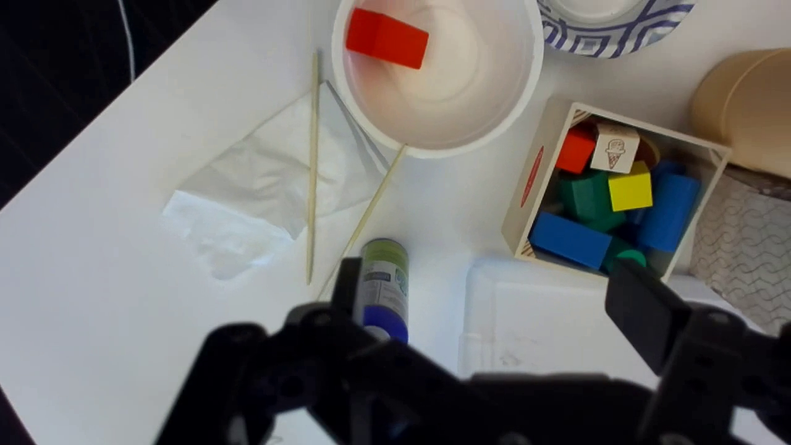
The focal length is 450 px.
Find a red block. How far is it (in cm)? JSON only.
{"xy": [389, 40], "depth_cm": 32.7}
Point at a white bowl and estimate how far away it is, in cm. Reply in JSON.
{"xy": [512, 115], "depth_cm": 34.5}
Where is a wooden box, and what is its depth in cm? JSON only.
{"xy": [517, 216], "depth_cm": 39.2}
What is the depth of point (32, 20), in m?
1.016
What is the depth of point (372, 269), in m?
0.372
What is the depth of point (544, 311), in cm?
42.9
